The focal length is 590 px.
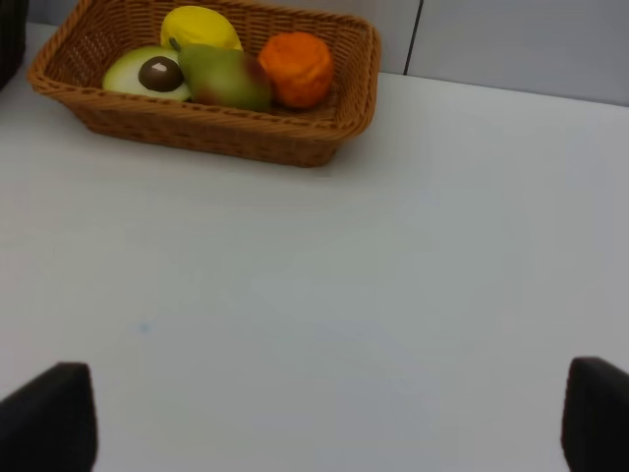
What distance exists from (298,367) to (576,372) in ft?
1.02

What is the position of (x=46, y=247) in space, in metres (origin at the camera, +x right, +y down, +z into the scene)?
(-0.208, 0.006, 0.466)

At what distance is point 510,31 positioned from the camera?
620 mm

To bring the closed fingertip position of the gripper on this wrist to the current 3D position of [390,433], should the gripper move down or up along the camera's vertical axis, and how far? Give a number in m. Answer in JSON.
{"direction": "down", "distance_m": 0.095}

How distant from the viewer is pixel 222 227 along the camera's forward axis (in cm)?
49.5

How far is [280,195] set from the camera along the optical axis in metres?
0.53

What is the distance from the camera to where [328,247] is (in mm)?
490

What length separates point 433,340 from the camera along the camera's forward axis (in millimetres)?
437

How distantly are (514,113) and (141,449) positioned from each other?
1.637 feet

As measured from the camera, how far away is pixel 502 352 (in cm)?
43.5

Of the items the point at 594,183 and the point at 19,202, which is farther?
the point at 594,183

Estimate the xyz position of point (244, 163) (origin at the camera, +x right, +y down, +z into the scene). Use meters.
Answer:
(-0.064, -0.071, 0.551)

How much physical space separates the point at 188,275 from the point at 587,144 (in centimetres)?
42.8

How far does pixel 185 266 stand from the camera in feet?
1.52

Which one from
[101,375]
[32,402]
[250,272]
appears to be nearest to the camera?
[32,402]

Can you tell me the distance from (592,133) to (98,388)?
0.54 meters

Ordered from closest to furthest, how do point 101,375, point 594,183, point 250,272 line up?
1. point 101,375
2. point 250,272
3. point 594,183

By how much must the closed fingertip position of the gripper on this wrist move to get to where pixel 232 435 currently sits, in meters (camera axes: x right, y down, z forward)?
(-0.056, 0.093, 0.257)

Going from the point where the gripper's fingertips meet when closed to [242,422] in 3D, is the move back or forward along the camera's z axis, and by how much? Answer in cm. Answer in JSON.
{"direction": "forward", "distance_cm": 26.3}

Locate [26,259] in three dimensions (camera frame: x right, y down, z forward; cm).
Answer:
(-21.9, 1.5, 45.6)

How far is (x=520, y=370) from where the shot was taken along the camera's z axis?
42.7cm

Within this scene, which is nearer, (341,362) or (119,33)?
(341,362)

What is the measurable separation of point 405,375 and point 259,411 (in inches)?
4.11

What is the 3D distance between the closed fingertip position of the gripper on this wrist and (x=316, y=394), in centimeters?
29.0

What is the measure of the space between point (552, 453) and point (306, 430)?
16.0 centimetres

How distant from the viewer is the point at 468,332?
445mm

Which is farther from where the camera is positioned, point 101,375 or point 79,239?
point 79,239
